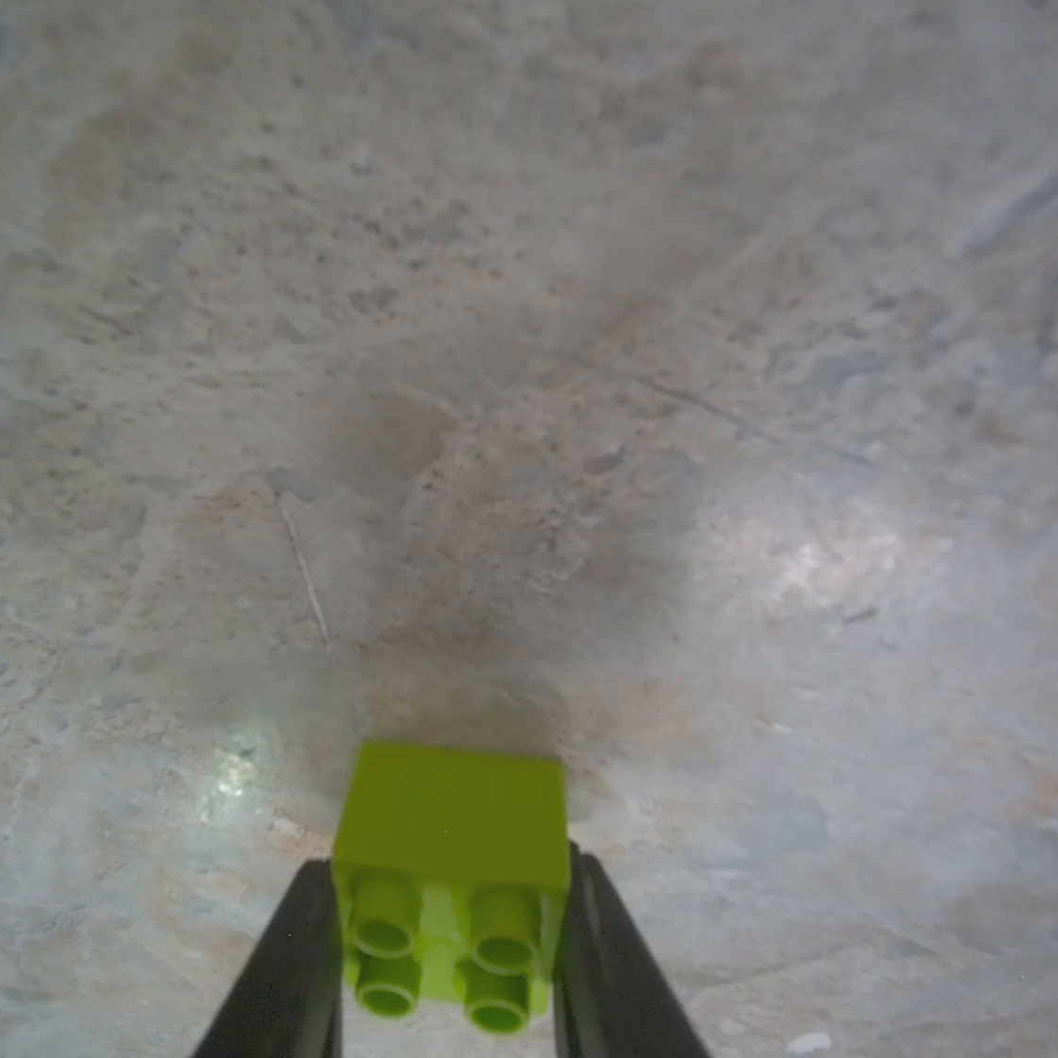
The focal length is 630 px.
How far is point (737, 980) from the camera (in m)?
0.12
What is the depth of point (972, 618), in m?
0.07
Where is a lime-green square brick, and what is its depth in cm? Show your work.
Pixel: (454, 840)
Opposite edges: (334, 875), (565, 901)
Size in the image = √((565 − 334)² + (901 − 875)²) = 232 px
Physical size ≈ 3.0 cm
Depth = focal length × physical size / size in the image = 630 × 3.0 / 232 = 8.1 cm
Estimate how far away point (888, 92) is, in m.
0.05
